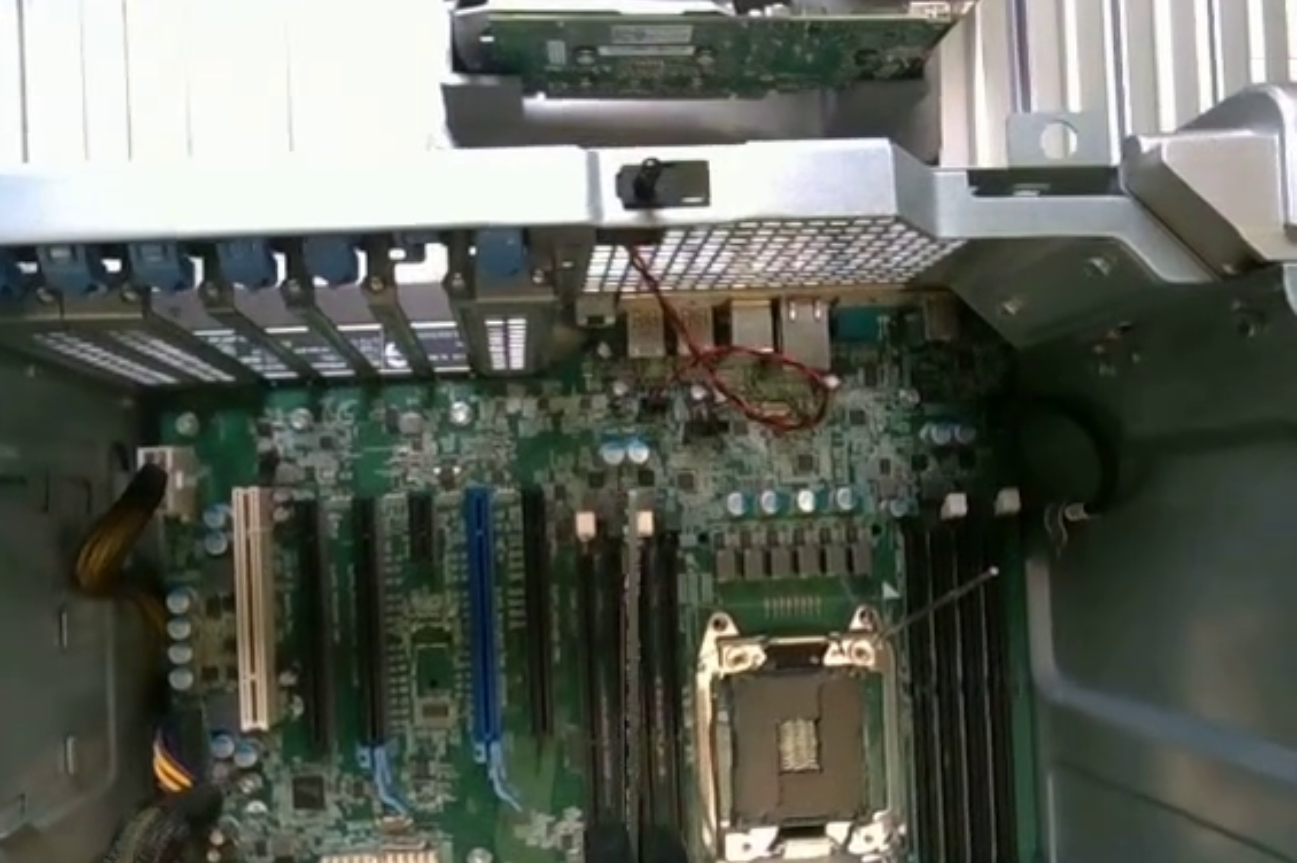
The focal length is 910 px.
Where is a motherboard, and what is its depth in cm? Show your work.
Position in the image: (487, 613)
Endpoints: (168, 675), (1019, 630)
Apparent span = sqrt((1019 - 168)^2 + (675 - 630)^2) = 852 px
Physical span: about 31.7 cm
Depth = focal length * physical span / apparent span = 910 * 31.7 / 852 = 33.9 cm
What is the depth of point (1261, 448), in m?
0.228
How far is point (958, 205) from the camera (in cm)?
20.8
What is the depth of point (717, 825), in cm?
33.6
